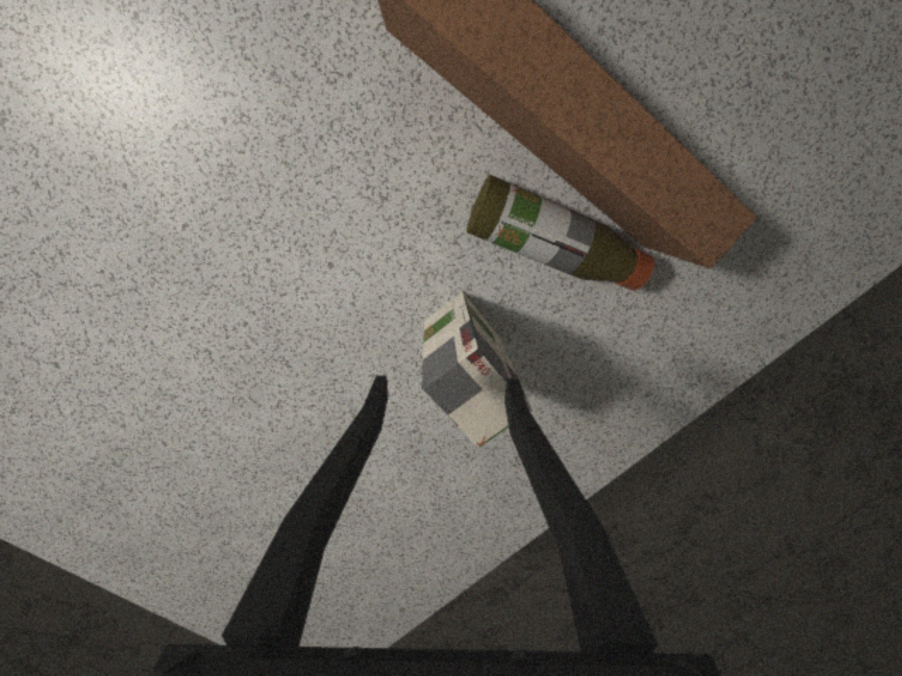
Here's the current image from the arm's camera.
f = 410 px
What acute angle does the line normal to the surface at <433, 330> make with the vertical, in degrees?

90

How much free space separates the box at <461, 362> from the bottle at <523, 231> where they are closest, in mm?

47

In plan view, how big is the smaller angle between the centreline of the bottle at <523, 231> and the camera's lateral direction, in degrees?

22

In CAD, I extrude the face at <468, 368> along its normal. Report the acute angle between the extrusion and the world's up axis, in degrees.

0

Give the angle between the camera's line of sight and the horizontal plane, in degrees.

68

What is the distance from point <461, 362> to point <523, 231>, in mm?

111

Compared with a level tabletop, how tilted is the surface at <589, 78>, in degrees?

0

